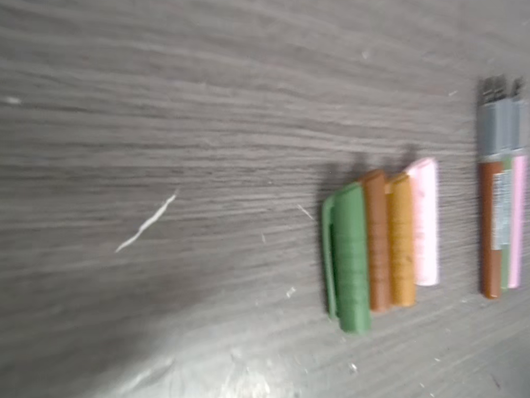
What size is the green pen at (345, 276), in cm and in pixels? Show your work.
Actual span ~ 5.7 cm
Edges: (342, 188), (348, 332)
Span in pixels = sqrt((348 - 342)**2 + (332 - 188)**2) = 144 px
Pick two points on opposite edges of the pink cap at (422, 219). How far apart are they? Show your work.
Actual span ~ 5.8 cm
Edges: (421, 159), (424, 285)
Span in pixels = sqrt((424 - 421)**2 + (285 - 159)**2) = 126 px
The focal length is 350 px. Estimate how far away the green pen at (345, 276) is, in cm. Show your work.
Depth = focal length * actual span / span in pixels = 350 * 5.7 / 144 = 13.9 cm
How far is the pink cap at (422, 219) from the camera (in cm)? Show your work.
Depth = focal length * actual span / span in pixels = 350 * 5.8 / 126 = 16.1 cm
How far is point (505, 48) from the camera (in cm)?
21.6
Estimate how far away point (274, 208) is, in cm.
13.6
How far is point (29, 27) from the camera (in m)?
0.091
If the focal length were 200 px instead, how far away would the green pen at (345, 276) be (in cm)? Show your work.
Depth = focal length * actual span / span in pixels = 200 * 5.7 / 144 = 7.9 cm
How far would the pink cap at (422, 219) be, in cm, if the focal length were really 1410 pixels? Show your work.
Depth = focal length * actual span / span in pixels = 1410 * 5.8 / 126 = 64.9 cm
